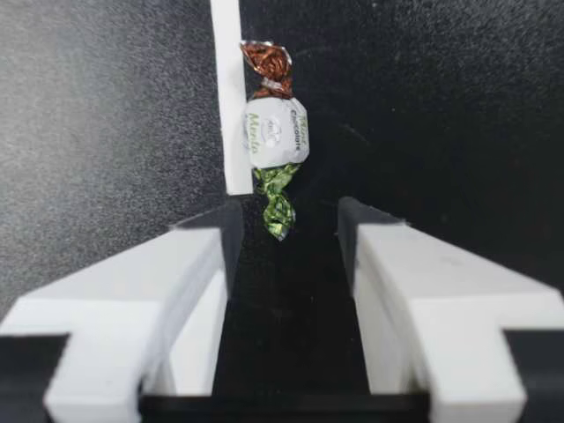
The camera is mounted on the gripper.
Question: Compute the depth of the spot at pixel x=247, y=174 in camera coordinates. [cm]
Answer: About 17.1 cm

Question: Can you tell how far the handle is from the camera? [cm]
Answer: Handle not found

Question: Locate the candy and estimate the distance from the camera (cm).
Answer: x=275, y=131, 15.4 cm

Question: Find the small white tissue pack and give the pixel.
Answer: Small white tissue pack not found

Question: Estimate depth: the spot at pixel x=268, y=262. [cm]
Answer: About 17.3 cm

